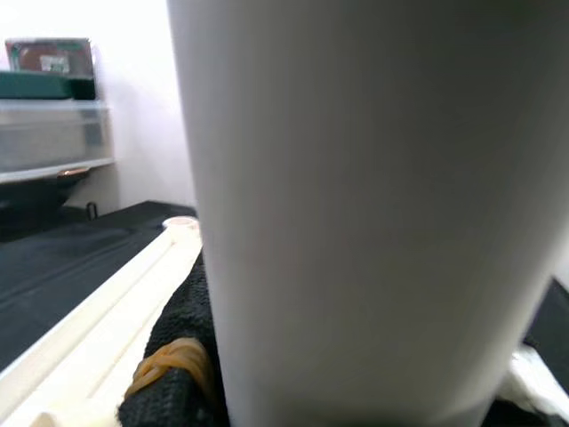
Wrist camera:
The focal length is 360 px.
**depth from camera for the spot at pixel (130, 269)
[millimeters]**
about 447 mm

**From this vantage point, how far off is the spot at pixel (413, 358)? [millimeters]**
about 55 mm

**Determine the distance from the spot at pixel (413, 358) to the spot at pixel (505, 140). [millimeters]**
about 34 mm

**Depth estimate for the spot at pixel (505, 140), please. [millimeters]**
about 42 mm

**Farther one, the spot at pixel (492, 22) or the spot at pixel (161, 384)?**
the spot at pixel (161, 384)

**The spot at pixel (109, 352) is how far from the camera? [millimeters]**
about 322 mm

